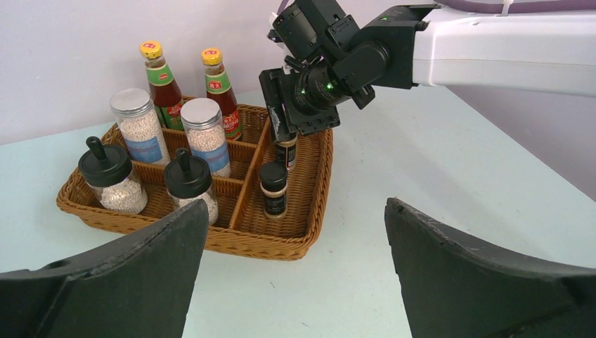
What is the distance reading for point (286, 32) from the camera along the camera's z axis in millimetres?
327

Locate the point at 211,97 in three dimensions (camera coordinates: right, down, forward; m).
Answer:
(-0.151, -0.124, 0.517)

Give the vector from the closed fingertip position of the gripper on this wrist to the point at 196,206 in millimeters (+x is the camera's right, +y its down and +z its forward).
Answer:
(-45, -1, -14)

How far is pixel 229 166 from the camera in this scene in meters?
0.533

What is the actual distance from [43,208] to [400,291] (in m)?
0.589

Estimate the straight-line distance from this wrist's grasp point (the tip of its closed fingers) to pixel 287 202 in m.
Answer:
0.380

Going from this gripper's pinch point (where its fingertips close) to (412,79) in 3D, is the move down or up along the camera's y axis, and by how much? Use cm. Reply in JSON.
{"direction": "up", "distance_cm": 10.4}

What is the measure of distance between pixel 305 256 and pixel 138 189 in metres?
0.282

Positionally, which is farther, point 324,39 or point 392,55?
point 324,39

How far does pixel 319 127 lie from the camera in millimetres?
442

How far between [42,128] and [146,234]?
2.280 ft

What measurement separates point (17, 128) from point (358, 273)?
0.692 meters

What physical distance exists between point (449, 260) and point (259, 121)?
21.90 inches

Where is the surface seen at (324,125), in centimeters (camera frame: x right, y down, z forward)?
(3.7, -6.5, 44.6)

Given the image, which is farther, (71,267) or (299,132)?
(299,132)

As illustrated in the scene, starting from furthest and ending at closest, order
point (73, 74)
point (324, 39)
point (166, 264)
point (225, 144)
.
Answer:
point (73, 74) → point (225, 144) → point (324, 39) → point (166, 264)

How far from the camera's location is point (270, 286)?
1.436 feet

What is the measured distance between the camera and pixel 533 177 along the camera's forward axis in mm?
615

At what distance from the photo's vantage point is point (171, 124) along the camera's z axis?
58.2cm

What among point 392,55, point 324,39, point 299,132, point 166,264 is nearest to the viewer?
point 166,264

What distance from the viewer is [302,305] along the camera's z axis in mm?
422

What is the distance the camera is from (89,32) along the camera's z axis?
0.525 m

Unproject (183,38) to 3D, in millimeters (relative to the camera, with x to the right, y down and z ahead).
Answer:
(-232, -263, 601)

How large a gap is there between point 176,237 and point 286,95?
1.077ft

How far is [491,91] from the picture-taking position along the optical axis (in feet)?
2.521

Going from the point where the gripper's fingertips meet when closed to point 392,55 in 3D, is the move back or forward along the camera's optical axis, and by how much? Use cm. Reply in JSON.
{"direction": "forward", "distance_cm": 13.7}

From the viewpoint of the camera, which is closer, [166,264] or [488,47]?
[166,264]
